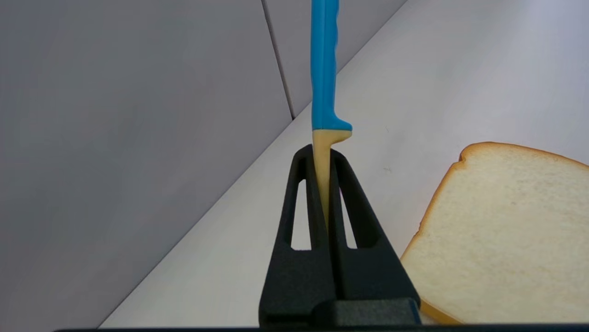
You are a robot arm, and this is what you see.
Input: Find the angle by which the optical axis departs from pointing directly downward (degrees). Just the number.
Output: 40
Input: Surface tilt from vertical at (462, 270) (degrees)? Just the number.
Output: 89
